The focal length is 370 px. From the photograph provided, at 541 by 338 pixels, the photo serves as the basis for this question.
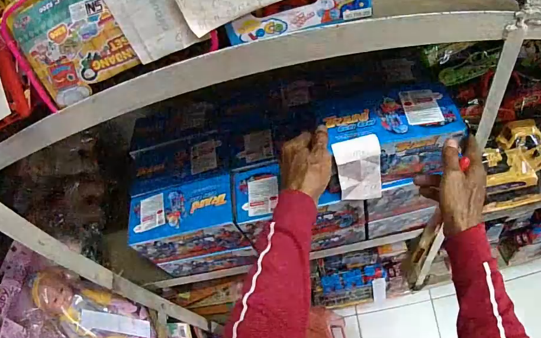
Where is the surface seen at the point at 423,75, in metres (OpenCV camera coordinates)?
(0.309, -0.205, 0.697)

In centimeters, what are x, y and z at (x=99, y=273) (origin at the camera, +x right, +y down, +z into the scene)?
(-30.5, 16.9, 56.7)

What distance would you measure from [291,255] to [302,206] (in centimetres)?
5.7

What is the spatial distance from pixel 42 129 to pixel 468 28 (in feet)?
1.511

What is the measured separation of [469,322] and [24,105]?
541mm

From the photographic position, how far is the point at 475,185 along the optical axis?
1.197ft

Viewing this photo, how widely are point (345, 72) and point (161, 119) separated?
0.402m

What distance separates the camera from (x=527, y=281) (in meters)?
1.106

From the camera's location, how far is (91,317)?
641 millimetres

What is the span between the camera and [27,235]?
1.412 ft

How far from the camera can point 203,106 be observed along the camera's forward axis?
0.765 m

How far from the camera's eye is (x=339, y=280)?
3.497 ft

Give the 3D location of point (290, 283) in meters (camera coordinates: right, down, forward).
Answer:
(0.020, 0.124, 0.382)

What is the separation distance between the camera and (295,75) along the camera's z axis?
742mm

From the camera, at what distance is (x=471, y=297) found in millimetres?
329

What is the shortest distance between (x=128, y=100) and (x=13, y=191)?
2.726ft

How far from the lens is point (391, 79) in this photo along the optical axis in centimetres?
69.4
